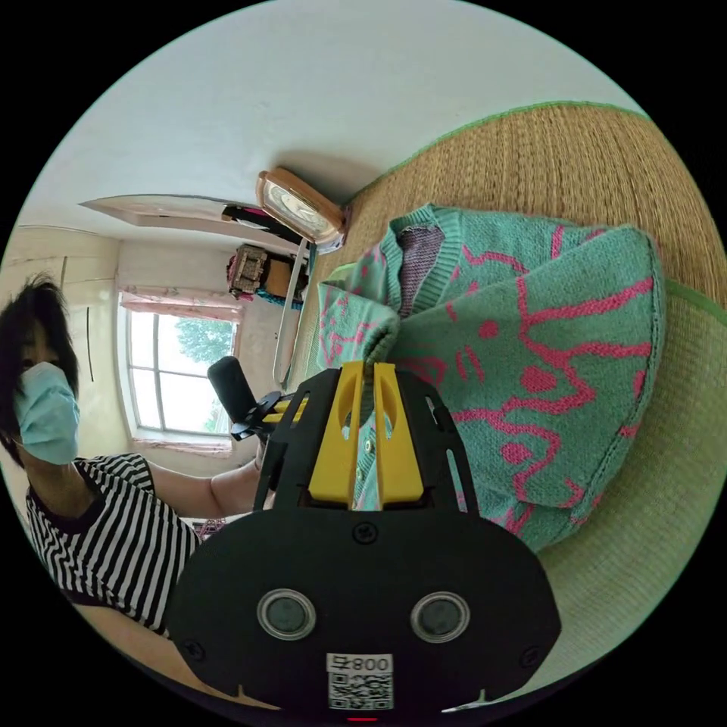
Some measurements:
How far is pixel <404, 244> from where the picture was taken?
~0.320 m
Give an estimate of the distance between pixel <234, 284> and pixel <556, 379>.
~2.332 m
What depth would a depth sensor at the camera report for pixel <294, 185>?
~0.429 m
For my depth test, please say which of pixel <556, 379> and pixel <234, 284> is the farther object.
pixel <234, 284>
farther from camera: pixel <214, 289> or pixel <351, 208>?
pixel <214, 289>
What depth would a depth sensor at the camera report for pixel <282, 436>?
~0.076 m
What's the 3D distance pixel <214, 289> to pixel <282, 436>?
~3.210 m
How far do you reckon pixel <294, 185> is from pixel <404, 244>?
~0.403 m
